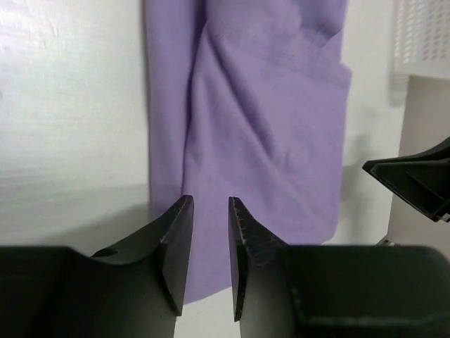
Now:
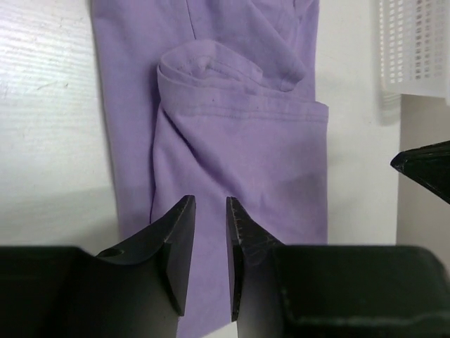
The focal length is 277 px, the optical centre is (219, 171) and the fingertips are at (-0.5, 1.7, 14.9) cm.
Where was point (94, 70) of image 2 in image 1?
out of view
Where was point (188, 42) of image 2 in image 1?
out of view
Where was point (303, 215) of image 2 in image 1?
[320, 179]
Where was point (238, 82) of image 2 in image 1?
[279, 23]
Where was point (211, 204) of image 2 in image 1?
[244, 149]
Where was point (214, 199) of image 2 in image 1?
[247, 144]
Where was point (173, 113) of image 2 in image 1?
[219, 37]
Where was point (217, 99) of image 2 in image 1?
[259, 36]
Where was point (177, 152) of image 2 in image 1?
[218, 84]
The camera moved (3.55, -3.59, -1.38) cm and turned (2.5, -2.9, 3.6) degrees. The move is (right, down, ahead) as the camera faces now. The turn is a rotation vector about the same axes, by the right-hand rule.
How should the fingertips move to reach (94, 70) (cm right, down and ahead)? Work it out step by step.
In image 1: out of view, so can't triangulate
Depth ≈ 16.8 cm
Right of the camera = (x − centre x) × depth ÷ focal length = (94 − 219) × 16.8 ÷ 277 = -7.6 cm
Down from the camera = (y − centre y) × depth ÷ focal length = (70 − 171) × 16.8 ÷ 277 = -6.1 cm
From the fingertips = (right, down, depth) − fingertips = (-7.6, -6.1, 16.8) − (-0.5, 1.7, 14.9) = (-7.1, -7.8, 1.9) cm
If I closed now, would that point be between the fingertips? no
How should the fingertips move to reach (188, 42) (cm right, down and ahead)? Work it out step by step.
In image 1: out of view, so can't triangulate
Depth ≈ 19.9 cm
Right of the camera = (x − centre x) × depth ÷ focal length = (188 − 219) × 19.9 ÷ 277 = -2.2 cm
Down from the camera = (y − centre y) × depth ÷ focal length = (42 − 171) × 19.9 ÷ 277 = -9.3 cm
From the fingertips = (right, down, depth) − fingertips = (-2.2, -9.3, 19.9) − (-0.5, 1.7, 14.9) = (-1.7, -11.0, 5.0) cm
If I closed now, would that point be between the fingertips? no
